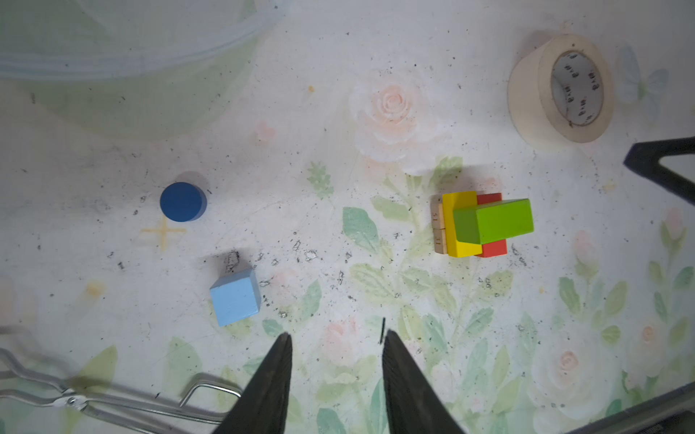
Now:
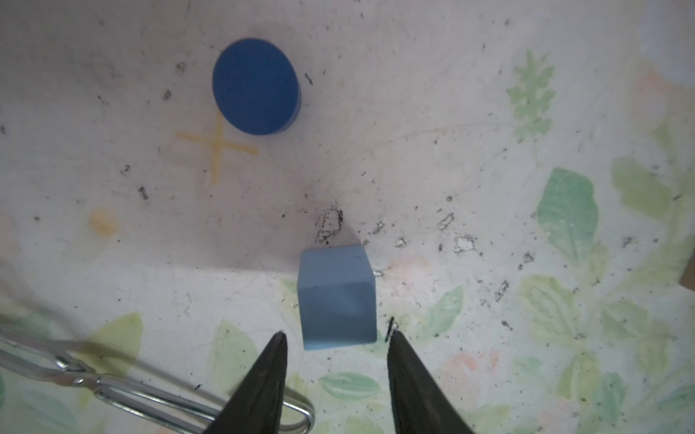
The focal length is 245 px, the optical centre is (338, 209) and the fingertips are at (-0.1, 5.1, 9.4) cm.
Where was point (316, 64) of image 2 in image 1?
[212, 185]
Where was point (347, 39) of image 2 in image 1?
[225, 172]
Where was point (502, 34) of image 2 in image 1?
[297, 157]
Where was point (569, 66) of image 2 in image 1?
[332, 163]
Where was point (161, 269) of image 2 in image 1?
[131, 310]
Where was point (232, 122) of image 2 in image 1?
[171, 218]
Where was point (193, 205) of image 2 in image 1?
[151, 266]
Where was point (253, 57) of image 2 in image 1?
[179, 189]
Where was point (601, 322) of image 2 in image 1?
[404, 283]
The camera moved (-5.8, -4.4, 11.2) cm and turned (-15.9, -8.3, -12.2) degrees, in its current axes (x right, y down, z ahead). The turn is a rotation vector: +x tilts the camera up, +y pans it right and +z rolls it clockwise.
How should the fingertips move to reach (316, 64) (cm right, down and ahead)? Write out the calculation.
Match in image 1: (212, 185)
Lens distortion: small
Corrected for the turn = (212, 185) rotated by (15.9, 8.3, 12.2) degrees = (261, 93)
Shift in x = 261 - 316 = -55 px
Pixels from centre = 261 - 338 = -77 px
Depth = (focal length * move right - pixels from centre * move ahead) / shift = (245 * (-5.8) - (-77) * 11.2) / (-55) = (-1421 - (-862.4)) / (-55) = -558.6 / (-55) = 10.2 cm
Right of the camera ≈ -0.9 cm
Down from the camera ≈ -5.7 cm
Offset = (right, down, depth) - fingertips = (-0.9, -5.7, 10.2) - (-0.1, 5.1, 9.4) = (-0.8, -10.8, 0.8) cm
Between the fingers? no
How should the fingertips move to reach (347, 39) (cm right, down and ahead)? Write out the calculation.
Match in image 1: (225, 172)
Lens distortion: small
Corrected for the turn = (225, 172) rotated by (15.9, 8.3, 12.2) degrees = (275, 81)
Shift in x = 275 - 347 = -72 px
Pixels from centre = 275 - 338 = -63 px
Depth = (focal length * move right - pixels from centre * move ahead) / shift = (245 * (-5.8) - (-63) * 11.2) / (-72) = (-1421 - (-705.6)) / (-72) = -715.4 / (-72) = 9.9 cm
Right of the camera ≈ 0.4 cm
Down from the camera ≈ -6.5 cm
Offset = (right, down, depth) - fingertips = (0.4, -6.5, 9.9) - (-0.1, 5.1, 9.4) = (0.5, -11.6, 0.5) cm
Between the fingers? no
